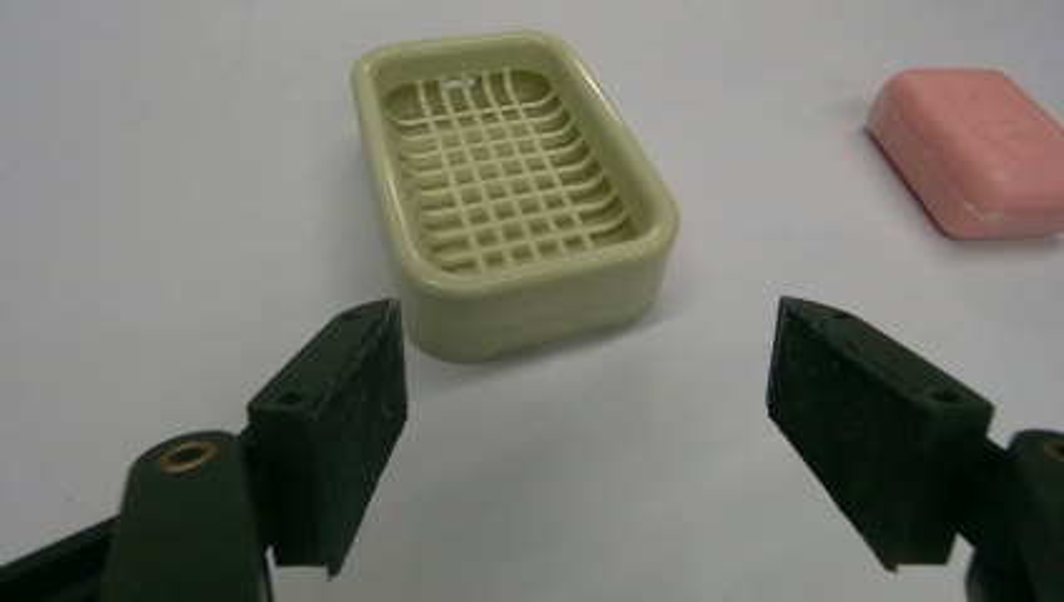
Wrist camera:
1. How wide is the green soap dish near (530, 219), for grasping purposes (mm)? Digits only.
84
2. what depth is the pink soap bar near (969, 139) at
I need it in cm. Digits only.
20.1
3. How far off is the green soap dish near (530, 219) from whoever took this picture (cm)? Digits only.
17.7
